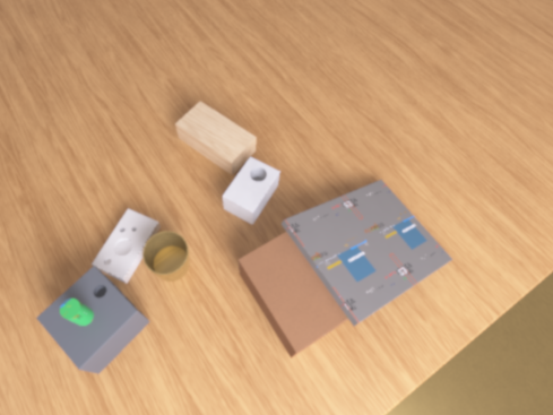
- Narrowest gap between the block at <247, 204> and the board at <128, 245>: 3 inches
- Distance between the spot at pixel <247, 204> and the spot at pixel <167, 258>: 5 inches
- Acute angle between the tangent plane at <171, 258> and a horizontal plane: 0°
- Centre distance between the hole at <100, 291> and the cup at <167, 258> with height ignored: 3 inches
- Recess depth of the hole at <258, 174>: 1 inch
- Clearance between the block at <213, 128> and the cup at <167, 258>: 5 inches
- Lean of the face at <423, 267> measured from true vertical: 71°
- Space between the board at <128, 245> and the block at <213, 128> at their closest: 5 inches
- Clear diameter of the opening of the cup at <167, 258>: 2 inches
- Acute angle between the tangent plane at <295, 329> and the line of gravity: 90°
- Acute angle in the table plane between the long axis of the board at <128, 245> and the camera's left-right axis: 68°
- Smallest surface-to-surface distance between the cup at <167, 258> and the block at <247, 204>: 3 inches
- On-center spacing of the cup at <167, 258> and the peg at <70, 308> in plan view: 4 inches
